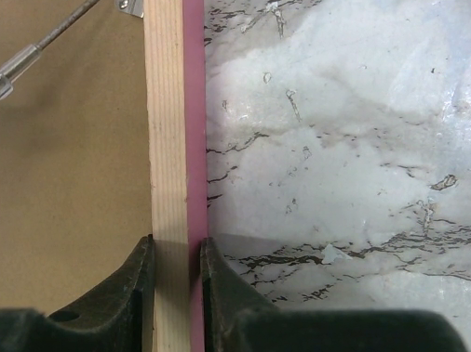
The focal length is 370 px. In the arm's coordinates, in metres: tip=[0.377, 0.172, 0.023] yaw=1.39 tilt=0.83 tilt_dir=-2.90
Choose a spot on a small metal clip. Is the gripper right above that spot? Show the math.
Small metal clip: at (129, 3)
Spot straight below the gripper: (191, 241)
Error right in the picture ≈ -0.017 m
Error up in the picture ≈ 0.095 m
Picture right, in the arm's axes = (cos(yaw), sin(yaw)) = (cos(1.39), sin(1.39)) = (0.180, 0.984)
Picture up, in the arm's axes = (-sin(yaw), cos(yaw)) = (-0.984, 0.180)
Move = error right × picture right + error up × picture up = -0.017 × (0.180, 0.984) + 0.095 × (-0.984, 0.180) = (-0.097, 0.000) m
Target = tip + move = (0.377, 0.172) + (-0.097, 0.000) = (0.280, 0.172) m
Length of the move = √((-0.097)² + 0.000²) = 0.097 m
Lined up (within 0.02 m)? 0.097 ≥ 0.02, so no
